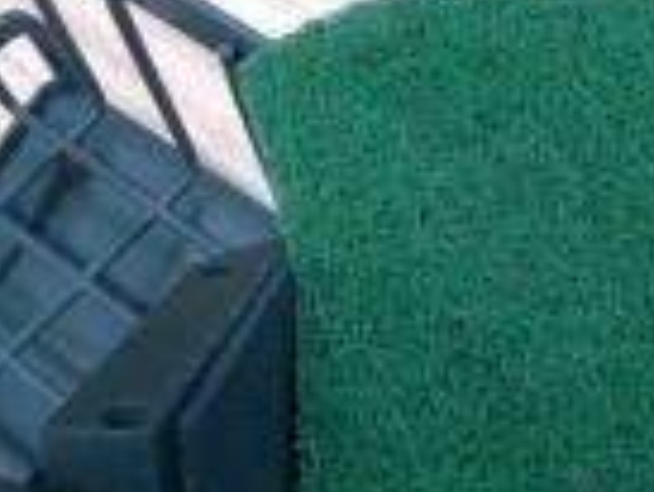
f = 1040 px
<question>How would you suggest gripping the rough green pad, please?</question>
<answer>Gently, by its edge.</answer>
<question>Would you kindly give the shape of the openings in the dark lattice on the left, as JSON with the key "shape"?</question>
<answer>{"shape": "four-sided"}</answer>
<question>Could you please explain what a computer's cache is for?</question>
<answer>A cache keeps frequently used data close at hand so that it can be reached more quickly.</answer>
<question>Need to know how much deeper the point at (x=116, y=212) is than the point at (x=484, y=260). In cm, please. Reply in plain English.</question>
<answer>The depth of the point at (x=116, y=212) exceeds that of the point at (x=484, y=260) by 14.4 cm.</answer>
<question>I need to know if the green scouring sponge at (x=637, y=398) is closer than 10 cm to the camera. (yes/no)</question>
<answer>yes</answer>
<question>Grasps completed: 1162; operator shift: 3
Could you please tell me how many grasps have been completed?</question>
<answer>1162 grasps have been completed.</answer>
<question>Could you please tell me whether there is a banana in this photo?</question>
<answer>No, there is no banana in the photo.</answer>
